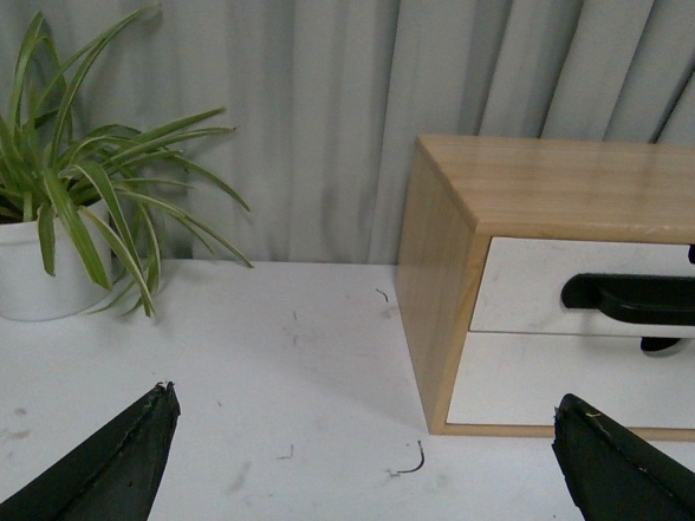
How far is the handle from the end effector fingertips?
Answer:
Around 0.318 metres, I'd say.
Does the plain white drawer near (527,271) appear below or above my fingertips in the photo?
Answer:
In the photo, the plain white drawer near (527,271) is above the fingertips.
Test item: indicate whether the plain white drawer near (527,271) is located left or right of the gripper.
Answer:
Right!
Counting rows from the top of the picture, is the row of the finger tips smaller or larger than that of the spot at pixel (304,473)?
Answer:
The row number is smaller for the finger tips.
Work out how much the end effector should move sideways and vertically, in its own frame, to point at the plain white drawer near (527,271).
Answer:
Go 0.143 metres to the right and 0.087 metres down.
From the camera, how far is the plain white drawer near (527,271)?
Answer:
Around 0.337 metres.
